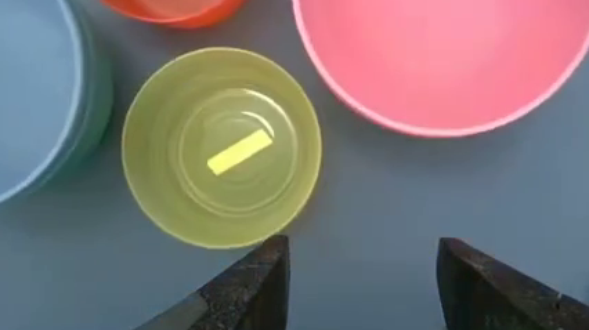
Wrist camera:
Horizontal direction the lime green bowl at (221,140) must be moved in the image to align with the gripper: right.
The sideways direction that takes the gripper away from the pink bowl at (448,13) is left.
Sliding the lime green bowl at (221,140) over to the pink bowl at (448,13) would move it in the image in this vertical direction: up.
